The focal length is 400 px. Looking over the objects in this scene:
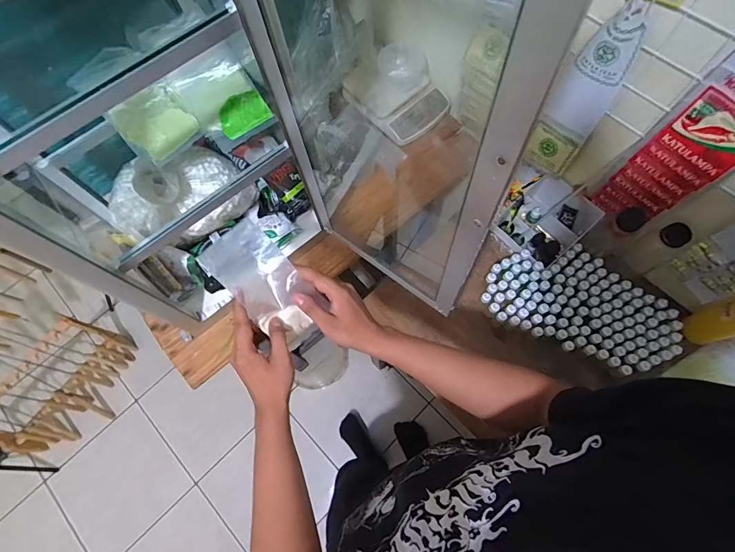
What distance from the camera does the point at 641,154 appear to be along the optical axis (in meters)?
0.623

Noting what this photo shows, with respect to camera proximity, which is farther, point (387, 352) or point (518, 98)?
point (387, 352)

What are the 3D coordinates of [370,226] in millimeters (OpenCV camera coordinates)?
(6, -103, 827)

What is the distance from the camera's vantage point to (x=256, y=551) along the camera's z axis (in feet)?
1.400

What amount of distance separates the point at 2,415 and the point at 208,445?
2.149ft

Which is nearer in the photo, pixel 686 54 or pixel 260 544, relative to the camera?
pixel 260 544

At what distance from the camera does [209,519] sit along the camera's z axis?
1375 mm

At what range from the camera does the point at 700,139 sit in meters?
0.540

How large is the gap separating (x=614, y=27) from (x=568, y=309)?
475 millimetres

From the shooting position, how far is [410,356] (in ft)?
1.728

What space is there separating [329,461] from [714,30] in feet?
4.763

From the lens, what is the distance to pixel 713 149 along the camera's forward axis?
0.535 metres

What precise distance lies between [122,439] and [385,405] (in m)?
0.976

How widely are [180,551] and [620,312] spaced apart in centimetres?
151.4

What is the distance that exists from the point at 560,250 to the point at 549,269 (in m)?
0.050

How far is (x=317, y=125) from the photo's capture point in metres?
0.808

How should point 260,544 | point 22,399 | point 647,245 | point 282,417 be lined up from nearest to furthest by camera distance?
point 260,544 → point 282,417 → point 647,245 → point 22,399

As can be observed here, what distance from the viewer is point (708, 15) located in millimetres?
482

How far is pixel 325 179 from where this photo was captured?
78.8 centimetres

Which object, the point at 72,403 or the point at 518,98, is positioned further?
the point at 72,403

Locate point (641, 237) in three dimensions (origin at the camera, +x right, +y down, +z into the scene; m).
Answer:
(0.490, -0.068, 0.708)

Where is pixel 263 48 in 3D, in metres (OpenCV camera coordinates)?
(-0.106, -0.231, 0.402)

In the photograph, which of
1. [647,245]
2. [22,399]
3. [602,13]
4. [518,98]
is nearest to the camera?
[518,98]
